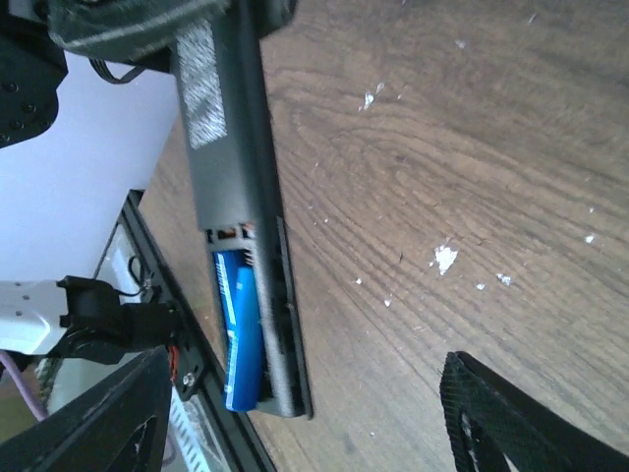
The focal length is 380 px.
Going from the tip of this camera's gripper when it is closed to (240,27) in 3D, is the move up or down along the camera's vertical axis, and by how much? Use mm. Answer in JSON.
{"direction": "up", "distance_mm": 95}

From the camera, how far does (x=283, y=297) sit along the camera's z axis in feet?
0.372

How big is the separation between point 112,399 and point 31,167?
68.0 centimetres

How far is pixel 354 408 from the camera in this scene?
12.28 inches

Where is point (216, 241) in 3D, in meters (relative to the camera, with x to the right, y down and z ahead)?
(-0.031, 0.002, 0.125)

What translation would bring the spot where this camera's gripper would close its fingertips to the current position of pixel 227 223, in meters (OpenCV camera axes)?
(-0.028, -0.038, 0.023)

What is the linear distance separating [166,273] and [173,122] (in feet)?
0.936

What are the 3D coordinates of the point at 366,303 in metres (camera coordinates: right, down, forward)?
(0.044, 0.056, 0.319)

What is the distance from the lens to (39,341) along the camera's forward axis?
38.2cm

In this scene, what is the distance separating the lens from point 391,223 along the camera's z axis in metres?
0.313

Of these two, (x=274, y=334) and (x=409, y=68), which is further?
(x=409, y=68)

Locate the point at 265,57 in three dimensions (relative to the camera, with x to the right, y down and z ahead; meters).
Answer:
(-0.057, -0.218, 0.467)

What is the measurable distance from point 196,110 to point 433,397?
105 millimetres

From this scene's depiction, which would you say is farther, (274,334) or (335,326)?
(335,326)

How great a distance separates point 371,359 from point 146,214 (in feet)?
1.569

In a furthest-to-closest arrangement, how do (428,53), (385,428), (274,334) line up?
(428,53), (385,428), (274,334)

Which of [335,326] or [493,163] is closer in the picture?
[493,163]

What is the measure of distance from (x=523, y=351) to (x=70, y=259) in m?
0.764

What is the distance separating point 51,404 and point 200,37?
39.34 inches

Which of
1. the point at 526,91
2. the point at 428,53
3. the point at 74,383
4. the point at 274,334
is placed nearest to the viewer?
the point at 274,334

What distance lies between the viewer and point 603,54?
0.750 feet

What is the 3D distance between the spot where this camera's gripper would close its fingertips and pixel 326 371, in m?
0.256

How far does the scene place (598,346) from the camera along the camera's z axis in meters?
0.211

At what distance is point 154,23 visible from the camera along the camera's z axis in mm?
117

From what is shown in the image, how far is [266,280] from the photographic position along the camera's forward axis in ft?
0.368

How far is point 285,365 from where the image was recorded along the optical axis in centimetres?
11.3

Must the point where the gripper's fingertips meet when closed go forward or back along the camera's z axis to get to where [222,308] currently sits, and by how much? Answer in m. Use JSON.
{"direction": "forward", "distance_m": 0.035}
